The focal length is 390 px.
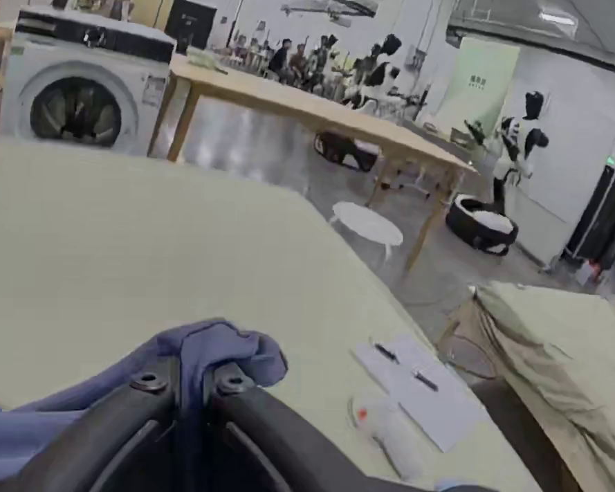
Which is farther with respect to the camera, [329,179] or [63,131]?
[329,179]

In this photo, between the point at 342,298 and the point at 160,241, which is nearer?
the point at 160,241

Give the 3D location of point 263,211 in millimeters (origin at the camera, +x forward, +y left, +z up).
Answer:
(915, 102, 80)

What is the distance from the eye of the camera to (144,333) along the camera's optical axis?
1.463 ft

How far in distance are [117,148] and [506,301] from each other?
1596 mm

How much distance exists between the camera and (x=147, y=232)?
634mm

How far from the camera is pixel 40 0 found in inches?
158.45

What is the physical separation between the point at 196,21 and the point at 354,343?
25.860ft

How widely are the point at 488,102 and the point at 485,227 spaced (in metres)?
1.790

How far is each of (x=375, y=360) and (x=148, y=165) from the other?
0.671 meters

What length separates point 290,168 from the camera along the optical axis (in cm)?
383.2

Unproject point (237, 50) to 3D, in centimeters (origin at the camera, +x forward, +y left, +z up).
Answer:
(715.1, 125.5, 389.7)

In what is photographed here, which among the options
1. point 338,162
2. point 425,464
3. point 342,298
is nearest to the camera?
point 425,464

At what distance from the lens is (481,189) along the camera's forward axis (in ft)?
14.467

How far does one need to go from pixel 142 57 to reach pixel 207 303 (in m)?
1.048

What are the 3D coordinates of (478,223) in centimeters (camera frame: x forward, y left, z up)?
(355.0, -161.2, 15.7)

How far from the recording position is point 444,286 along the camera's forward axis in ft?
8.555

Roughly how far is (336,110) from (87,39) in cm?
127.2

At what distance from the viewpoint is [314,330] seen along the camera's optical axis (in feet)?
1.991

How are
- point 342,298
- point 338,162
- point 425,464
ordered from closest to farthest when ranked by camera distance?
point 425,464
point 342,298
point 338,162

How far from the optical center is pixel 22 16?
2.965ft

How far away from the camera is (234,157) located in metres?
3.503

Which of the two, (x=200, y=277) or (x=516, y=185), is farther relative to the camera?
(x=516, y=185)
